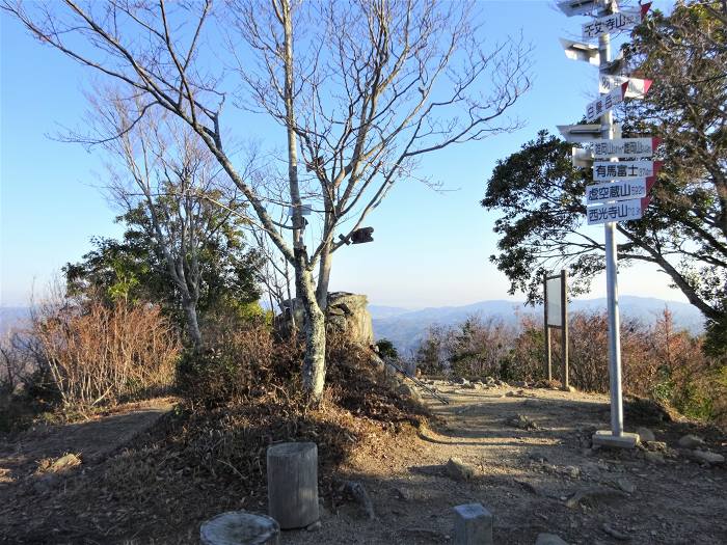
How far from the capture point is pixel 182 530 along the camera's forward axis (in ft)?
11.6

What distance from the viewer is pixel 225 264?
17.2 meters

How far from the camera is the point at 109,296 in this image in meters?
13.8

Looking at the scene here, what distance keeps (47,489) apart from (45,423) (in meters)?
3.88

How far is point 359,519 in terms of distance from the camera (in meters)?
3.75

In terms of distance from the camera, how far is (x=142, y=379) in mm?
9867

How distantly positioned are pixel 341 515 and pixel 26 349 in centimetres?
987

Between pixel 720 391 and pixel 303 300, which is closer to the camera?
pixel 303 300

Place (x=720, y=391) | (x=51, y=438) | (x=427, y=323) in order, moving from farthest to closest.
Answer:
1. (x=427, y=323)
2. (x=720, y=391)
3. (x=51, y=438)

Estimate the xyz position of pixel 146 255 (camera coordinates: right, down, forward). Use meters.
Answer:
(-6.66, -0.51, 15.74)

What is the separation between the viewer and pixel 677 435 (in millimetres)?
5438

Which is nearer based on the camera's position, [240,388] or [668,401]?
[240,388]

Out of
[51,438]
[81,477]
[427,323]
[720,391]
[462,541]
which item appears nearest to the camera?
[462,541]

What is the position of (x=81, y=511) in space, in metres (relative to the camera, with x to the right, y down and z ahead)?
(-2.13, 1.80, 3.86)

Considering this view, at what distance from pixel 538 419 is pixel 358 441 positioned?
8.19 feet

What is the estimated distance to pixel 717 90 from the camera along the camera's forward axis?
26.5ft

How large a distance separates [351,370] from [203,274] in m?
11.8

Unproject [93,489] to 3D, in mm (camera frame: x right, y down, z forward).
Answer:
(-2206, 1776, 4188)

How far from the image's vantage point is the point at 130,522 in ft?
11.9

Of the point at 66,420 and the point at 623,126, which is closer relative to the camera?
the point at 66,420

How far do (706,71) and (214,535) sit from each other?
880 centimetres

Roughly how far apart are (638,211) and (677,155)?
5550 millimetres

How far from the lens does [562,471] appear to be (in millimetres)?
4465
